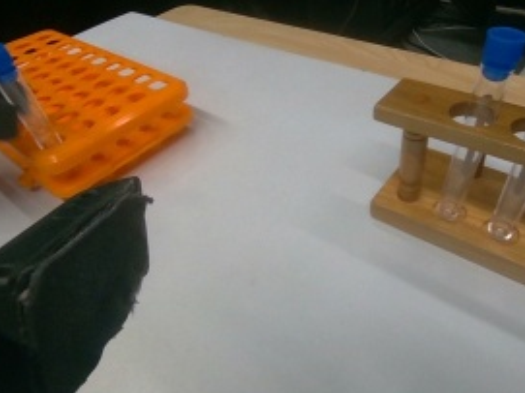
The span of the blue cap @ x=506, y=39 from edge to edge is 14 millimetres.
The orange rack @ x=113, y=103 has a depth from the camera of 323 millimetres.
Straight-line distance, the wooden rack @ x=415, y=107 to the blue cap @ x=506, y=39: 53 millimetres.
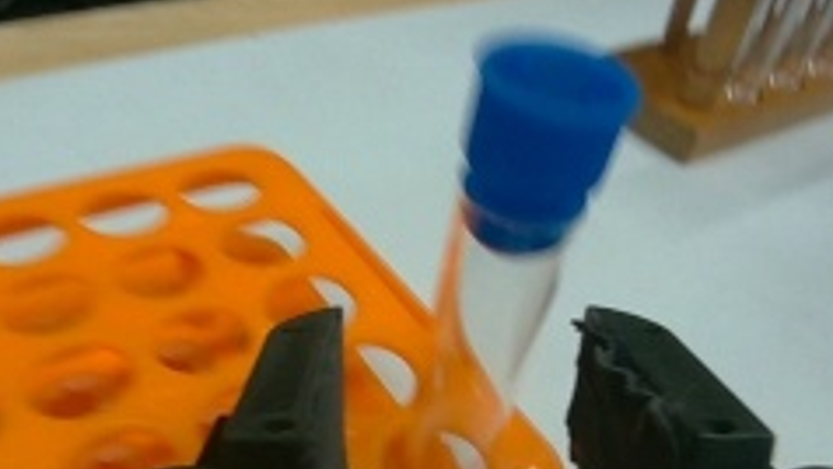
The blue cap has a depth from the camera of 76 millimetres.
